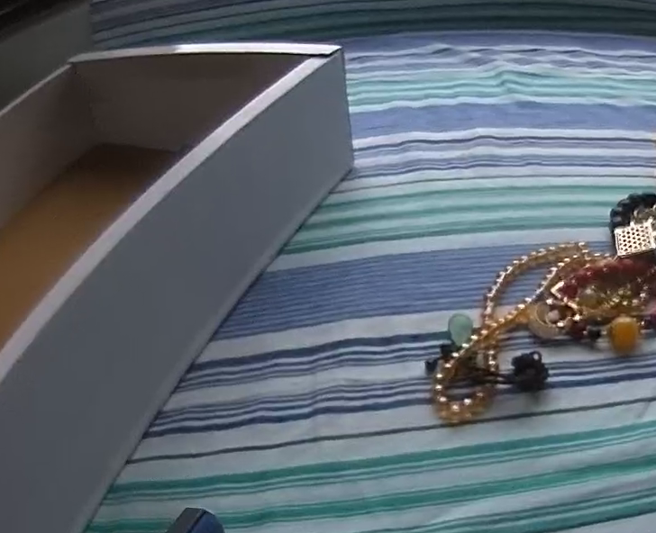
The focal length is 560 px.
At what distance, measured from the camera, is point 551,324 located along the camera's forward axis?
10.97 inches

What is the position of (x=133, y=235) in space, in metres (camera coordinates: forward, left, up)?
(0.251, 0.092, 0.017)

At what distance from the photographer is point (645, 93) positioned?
486 mm

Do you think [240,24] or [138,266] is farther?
[240,24]

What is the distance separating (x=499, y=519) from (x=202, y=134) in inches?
15.09

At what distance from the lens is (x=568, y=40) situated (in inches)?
23.49

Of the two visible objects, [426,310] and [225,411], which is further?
[426,310]

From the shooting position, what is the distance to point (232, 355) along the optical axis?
1.021 feet

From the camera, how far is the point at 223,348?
12.45 inches

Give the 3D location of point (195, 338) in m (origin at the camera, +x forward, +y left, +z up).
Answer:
(0.310, 0.076, -0.038)

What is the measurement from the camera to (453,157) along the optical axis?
1.389 ft

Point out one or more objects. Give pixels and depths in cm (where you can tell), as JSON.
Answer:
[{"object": "tangled amber-gold bead strand", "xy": [493, 347]}, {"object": "gold filigree charm", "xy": [651, 227], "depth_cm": 31.3}, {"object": "tan floor", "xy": [4, 286], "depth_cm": 40.5}]

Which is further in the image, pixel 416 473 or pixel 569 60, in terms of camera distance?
pixel 569 60

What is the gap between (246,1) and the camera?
64.4 cm

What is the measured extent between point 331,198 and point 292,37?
13.98 inches

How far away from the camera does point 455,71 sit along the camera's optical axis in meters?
0.54

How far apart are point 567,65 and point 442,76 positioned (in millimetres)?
140

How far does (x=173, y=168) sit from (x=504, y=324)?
0.634ft
